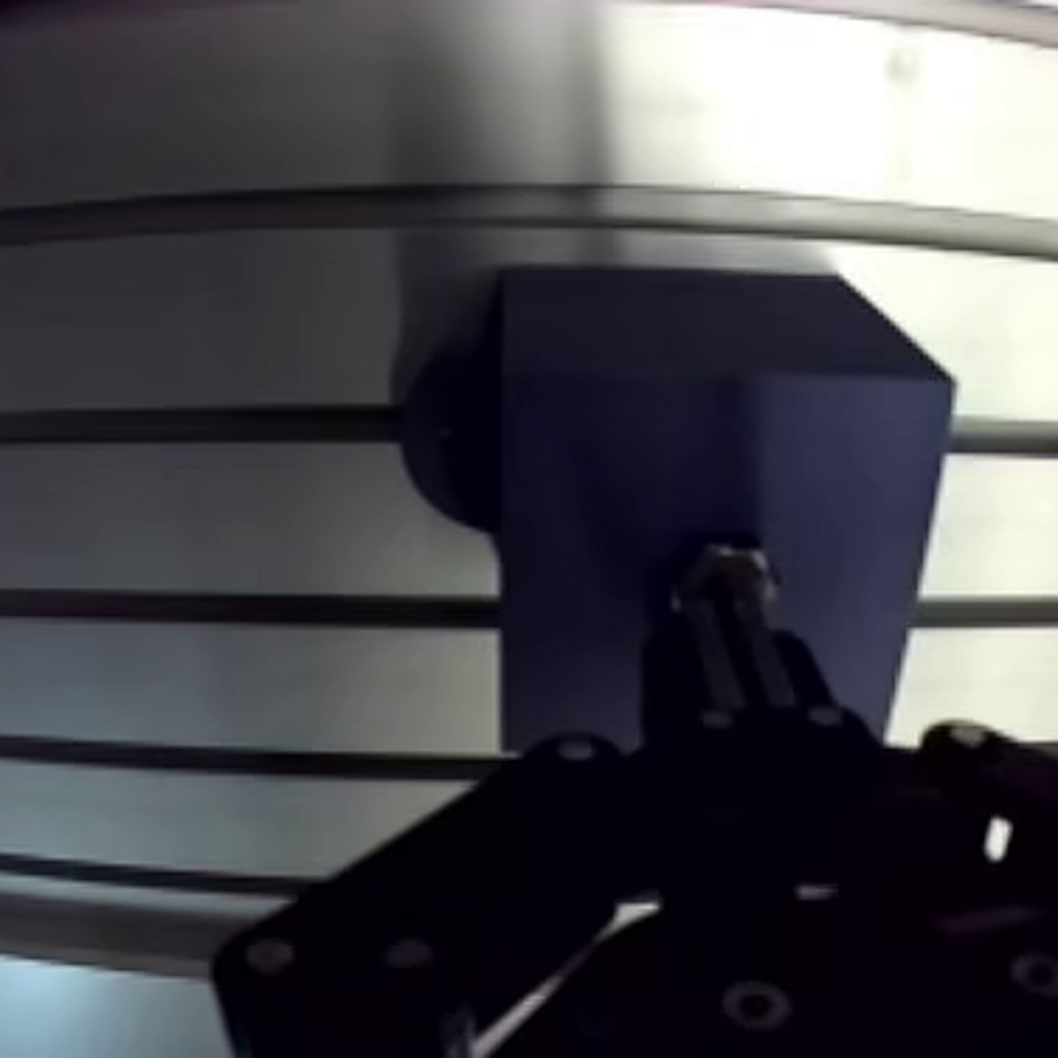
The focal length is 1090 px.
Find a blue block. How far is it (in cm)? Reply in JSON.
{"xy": [721, 398], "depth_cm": 16.8}
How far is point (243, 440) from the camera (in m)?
0.246
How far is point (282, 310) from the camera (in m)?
0.231
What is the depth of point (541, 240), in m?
0.224
